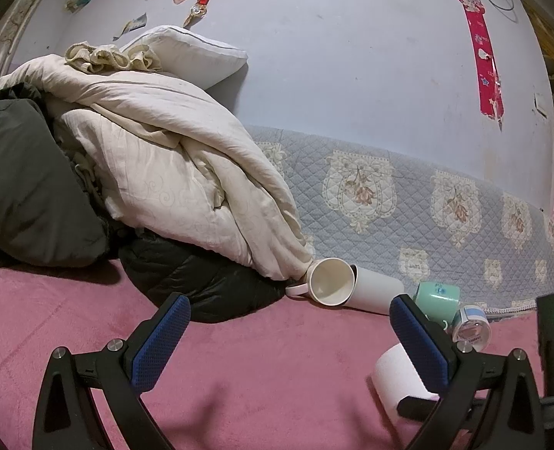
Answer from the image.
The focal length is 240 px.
[INFO] shallower of the surface at x=189, y=288 and the surface at x=235, y=171: the surface at x=189, y=288
[INFO] closer to viewer the surface at x=448, y=147 vs the surface at x=151, y=167: the surface at x=151, y=167
[INFO] estimated depth of the surface at x=387, y=54: 22.3 inches
[INFO] the surface at x=380, y=277 z-depth: 15.5 inches
[INFO] distance camera to the surface at x=189, y=185: 11.1 inches
